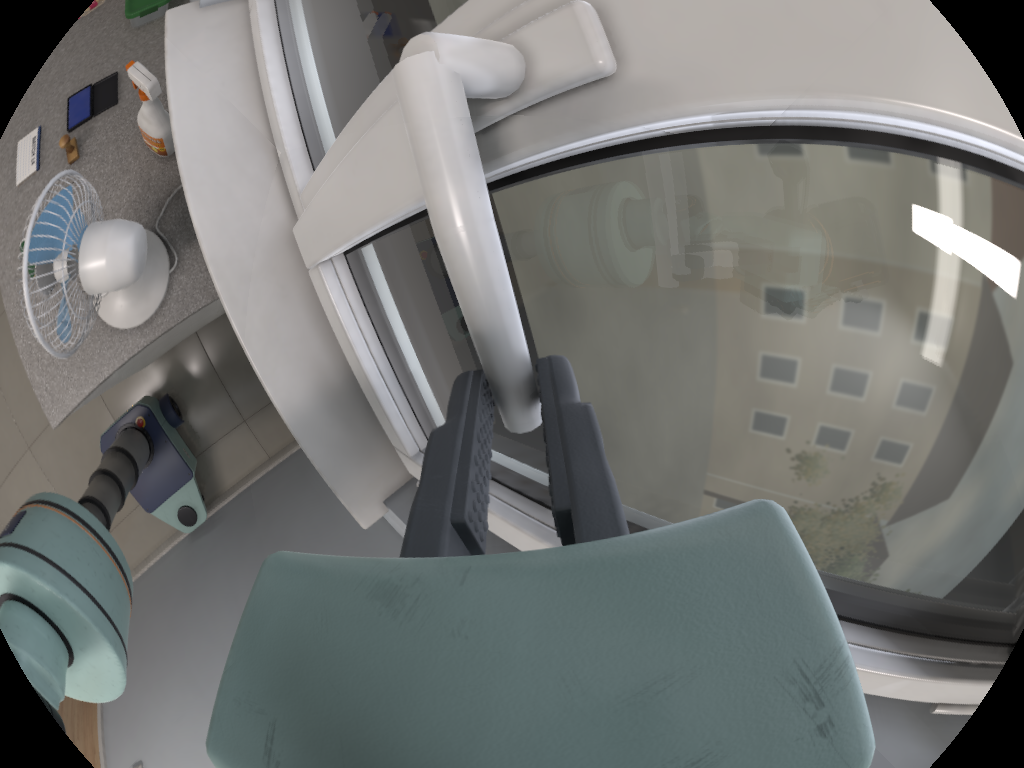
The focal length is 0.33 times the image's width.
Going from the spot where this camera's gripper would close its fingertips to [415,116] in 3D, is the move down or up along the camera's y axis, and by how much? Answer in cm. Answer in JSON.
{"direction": "up", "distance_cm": 5.4}

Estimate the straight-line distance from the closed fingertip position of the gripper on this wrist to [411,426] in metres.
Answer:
0.37

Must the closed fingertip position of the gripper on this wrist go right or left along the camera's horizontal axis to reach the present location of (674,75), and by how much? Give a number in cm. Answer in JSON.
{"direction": "right", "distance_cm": 4.3}

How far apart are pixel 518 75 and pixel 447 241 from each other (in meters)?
0.06

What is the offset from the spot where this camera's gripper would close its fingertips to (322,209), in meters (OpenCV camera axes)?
(-0.172, -0.146, 0.114)

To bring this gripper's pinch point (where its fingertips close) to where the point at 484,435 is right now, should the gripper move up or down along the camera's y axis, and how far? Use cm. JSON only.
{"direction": "down", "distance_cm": 2.6}

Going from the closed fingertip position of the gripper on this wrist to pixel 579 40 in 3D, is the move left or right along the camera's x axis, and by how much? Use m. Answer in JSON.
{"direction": "right", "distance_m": 0.018}

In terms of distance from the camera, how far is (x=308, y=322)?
16.65 inches

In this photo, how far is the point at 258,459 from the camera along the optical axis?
1.34 m

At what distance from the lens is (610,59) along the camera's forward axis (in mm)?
61

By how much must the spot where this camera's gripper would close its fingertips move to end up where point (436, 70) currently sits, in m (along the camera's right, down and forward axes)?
(-0.019, -0.065, -0.077)

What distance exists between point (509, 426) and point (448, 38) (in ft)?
0.40

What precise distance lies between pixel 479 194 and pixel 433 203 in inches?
0.47

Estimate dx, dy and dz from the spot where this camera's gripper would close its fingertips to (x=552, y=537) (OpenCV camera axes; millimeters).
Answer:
(38, 158, 169)

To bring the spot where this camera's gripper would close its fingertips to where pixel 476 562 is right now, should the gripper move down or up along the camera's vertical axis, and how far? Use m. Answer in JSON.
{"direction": "down", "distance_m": 0.035}

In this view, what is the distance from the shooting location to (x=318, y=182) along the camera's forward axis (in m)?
0.28

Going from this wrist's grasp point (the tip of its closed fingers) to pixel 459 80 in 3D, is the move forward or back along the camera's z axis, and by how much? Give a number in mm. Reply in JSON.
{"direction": "back", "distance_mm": 72}

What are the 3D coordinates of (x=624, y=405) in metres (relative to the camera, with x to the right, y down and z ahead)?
(0.837, 0.160, 2.448)

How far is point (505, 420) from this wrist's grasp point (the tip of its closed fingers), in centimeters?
2.9

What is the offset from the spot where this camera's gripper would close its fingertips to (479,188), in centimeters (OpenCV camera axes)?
(-0.9, -3.8, -5.8)
